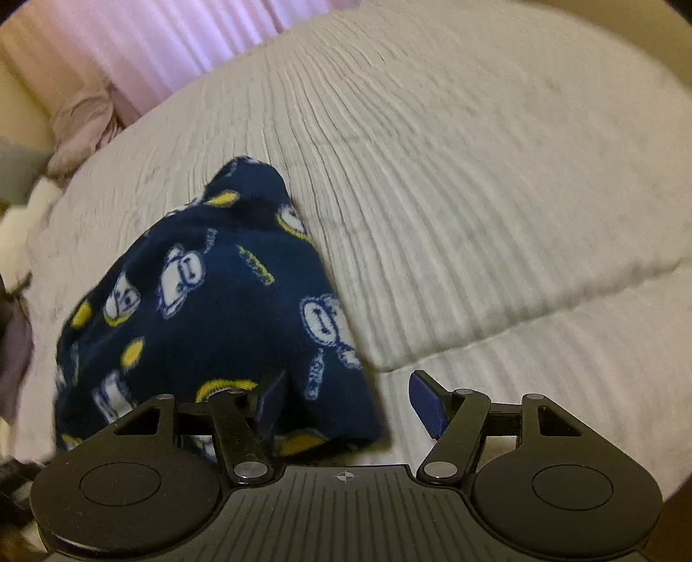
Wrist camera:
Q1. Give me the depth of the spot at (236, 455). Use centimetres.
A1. Looks like 6.1 centimetres.

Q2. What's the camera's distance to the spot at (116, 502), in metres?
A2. I'd say 0.038 metres.

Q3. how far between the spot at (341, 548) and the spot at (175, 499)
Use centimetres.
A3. ~3.1 centimetres

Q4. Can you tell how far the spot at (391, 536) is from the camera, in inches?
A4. Estimated at 1.6 inches.

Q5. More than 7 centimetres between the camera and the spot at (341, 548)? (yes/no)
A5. No

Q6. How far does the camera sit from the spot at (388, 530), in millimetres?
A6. 42 millimetres.

